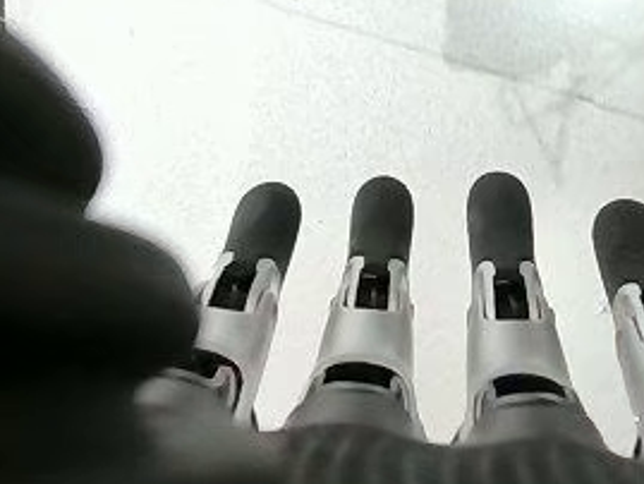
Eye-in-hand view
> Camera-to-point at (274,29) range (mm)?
611 mm or so.
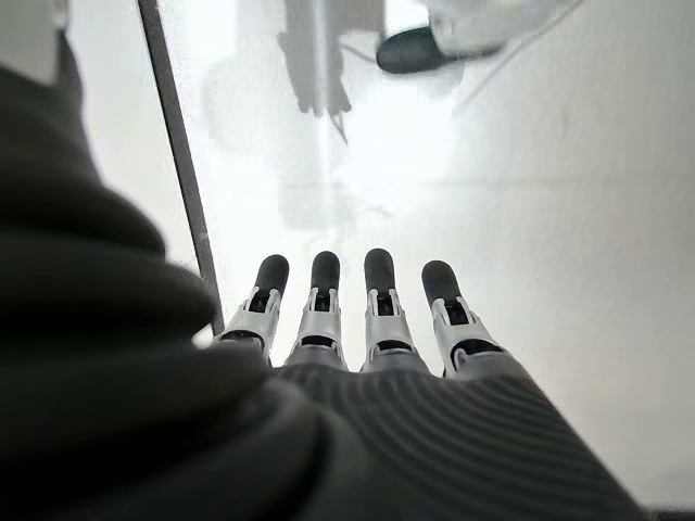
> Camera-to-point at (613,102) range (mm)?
352 mm or so.
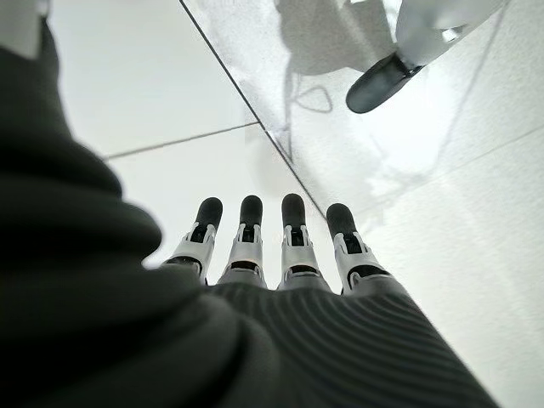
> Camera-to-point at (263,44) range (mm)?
510 mm or so.
